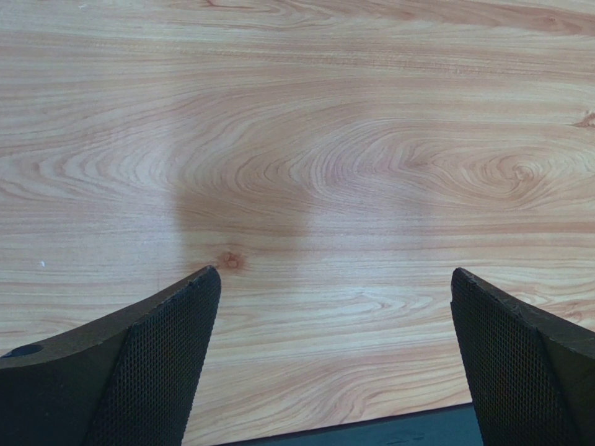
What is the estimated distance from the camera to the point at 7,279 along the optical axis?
0.722 ft

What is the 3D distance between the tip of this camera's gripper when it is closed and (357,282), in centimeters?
10.8

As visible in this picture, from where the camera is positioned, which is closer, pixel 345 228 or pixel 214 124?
pixel 214 124

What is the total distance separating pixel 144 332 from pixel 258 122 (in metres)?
0.157

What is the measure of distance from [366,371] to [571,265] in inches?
6.74

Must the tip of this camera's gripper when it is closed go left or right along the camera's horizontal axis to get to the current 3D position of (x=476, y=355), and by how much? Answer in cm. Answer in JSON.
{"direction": "right", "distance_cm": 4.1}

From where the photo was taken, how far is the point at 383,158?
243 mm

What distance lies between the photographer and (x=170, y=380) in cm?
11.0

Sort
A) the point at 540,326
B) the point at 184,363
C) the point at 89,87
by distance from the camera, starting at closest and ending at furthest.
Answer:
the point at 540,326 → the point at 184,363 → the point at 89,87

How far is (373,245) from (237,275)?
8.5 cm

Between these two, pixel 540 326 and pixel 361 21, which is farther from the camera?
pixel 361 21

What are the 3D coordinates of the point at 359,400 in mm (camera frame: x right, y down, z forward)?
(42, 119, 264)

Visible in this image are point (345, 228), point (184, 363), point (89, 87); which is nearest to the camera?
point (184, 363)

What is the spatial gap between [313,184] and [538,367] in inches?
6.78

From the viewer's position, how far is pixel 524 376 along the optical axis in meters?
0.087

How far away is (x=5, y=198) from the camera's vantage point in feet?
0.704

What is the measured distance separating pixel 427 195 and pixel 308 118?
90 mm

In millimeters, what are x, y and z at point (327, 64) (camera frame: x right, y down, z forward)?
(18, -91, 230)

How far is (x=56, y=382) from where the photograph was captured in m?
0.067

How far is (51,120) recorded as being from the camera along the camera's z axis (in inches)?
8.38

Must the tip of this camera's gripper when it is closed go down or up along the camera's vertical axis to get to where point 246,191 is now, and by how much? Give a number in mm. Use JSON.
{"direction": "up", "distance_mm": 38}

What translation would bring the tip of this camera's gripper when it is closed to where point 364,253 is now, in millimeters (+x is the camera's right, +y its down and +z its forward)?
(29, -2, 102)

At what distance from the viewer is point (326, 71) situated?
231 mm

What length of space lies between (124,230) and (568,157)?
0.291m

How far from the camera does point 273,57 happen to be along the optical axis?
225mm

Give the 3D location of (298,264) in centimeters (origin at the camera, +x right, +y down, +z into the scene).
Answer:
(0.1, 2.5, 24.4)

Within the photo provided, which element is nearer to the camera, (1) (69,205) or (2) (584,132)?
(1) (69,205)
